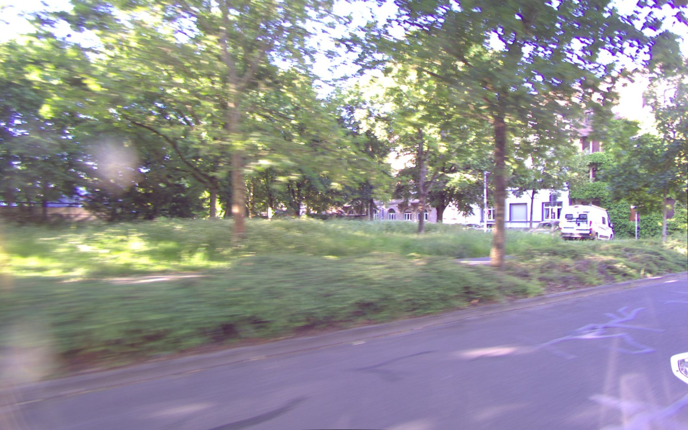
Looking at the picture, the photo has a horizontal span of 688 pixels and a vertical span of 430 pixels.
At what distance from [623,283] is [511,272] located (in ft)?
9.53

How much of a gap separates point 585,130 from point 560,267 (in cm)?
360

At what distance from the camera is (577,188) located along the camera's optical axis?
36.8 meters

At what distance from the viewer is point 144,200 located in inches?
849

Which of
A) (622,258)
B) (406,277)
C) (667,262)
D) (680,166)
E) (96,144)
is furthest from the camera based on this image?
(96,144)

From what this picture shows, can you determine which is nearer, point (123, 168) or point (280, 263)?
point (280, 263)

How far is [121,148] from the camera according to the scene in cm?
1953

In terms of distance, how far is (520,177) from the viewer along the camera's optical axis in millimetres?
26389

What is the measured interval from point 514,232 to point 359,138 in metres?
10.3

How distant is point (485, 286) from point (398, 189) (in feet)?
99.7

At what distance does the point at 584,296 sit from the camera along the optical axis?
7.30m

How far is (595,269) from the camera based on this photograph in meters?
9.13

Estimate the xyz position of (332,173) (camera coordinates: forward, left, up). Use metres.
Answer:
(9.40, 0.37, 1.14)

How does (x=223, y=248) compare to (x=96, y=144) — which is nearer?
(x=223, y=248)

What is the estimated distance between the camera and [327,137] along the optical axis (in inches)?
483

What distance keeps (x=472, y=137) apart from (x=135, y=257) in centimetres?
1077

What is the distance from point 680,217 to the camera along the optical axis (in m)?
31.3

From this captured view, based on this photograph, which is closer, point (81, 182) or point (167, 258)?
point (167, 258)

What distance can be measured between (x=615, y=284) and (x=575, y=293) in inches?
73.3

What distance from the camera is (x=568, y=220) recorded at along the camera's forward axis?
81.3 ft

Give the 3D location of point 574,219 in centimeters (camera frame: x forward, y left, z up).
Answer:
(2446, -1580, -13)

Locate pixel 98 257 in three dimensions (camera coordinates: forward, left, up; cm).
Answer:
(883, 622, -96)

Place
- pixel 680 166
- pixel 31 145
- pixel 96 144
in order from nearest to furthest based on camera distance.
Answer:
pixel 680 166 → pixel 31 145 → pixel 96 144
